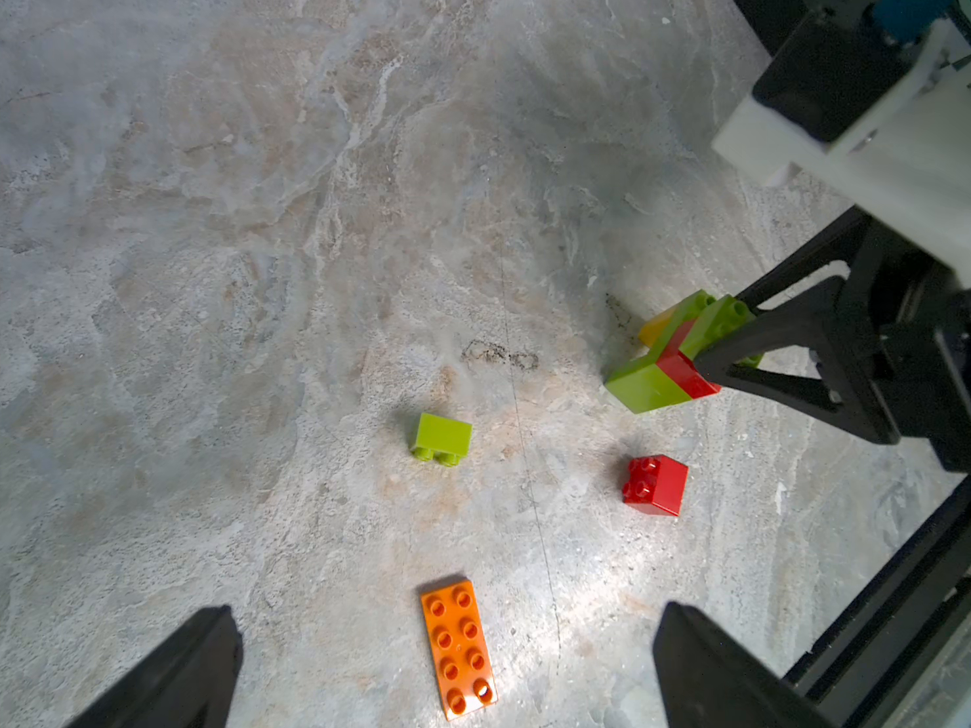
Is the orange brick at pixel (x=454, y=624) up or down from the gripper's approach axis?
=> Down
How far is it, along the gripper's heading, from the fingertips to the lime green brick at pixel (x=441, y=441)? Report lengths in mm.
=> About 153mm
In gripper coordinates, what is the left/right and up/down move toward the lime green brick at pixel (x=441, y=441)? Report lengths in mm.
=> 2mm to the left; 61mm down
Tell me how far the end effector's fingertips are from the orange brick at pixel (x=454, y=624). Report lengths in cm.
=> About 18.5cm
